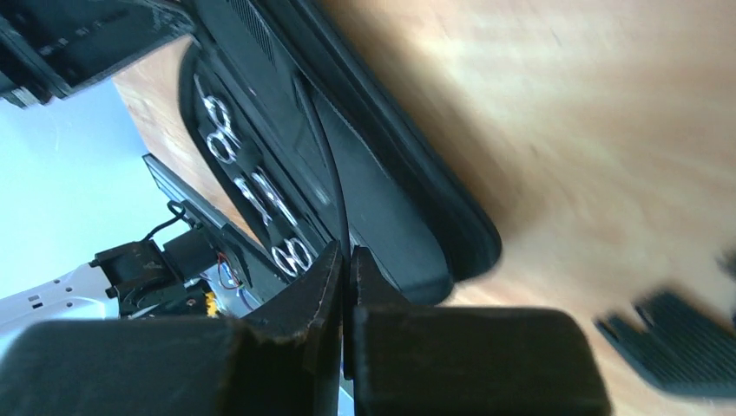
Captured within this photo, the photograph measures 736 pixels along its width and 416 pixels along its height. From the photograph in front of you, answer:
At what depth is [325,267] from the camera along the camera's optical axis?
0.112 meters

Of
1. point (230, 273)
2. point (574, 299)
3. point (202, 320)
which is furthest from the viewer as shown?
point (230, 273)

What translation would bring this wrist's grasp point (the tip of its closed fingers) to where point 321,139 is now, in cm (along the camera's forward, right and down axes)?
(1.6, -1.3, -4.8)

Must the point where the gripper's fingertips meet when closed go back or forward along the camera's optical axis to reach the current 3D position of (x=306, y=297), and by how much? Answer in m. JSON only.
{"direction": "back", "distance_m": 0.061}

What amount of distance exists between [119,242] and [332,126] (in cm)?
76.5

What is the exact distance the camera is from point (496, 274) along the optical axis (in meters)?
0.148

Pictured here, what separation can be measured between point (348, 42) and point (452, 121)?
5.3cm

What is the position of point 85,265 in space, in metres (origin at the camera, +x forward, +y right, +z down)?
(0.436, -0.330, 0.071)

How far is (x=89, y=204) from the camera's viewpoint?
0.689 metres

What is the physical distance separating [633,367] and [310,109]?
0.154 metres

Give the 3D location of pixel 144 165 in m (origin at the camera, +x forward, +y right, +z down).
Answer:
(0.730, -0.434, -0.081)

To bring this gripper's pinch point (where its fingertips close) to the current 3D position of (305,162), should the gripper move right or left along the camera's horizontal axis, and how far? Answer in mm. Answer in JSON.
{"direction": "left", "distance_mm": 27}

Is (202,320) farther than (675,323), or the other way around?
(675,323)

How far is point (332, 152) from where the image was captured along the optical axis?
179 millimetres

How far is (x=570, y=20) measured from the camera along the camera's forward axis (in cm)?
8.7

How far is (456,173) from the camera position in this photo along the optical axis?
0.451ft

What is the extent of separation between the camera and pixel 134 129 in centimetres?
69.7

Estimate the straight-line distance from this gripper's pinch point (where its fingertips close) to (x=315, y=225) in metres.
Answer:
0.091

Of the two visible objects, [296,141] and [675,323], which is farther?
[296,141]

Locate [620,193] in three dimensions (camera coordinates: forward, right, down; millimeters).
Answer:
(97, 68, -3)

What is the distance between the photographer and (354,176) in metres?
0.175

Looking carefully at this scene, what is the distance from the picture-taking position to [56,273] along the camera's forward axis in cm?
69.3

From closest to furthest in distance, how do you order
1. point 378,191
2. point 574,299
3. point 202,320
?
1. point 202,320
2. point 574,299
3. point 378,191

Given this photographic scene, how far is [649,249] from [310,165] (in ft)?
0.517

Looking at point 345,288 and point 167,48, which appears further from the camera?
point 167,48

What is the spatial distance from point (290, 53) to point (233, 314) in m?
0.796

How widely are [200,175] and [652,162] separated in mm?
444
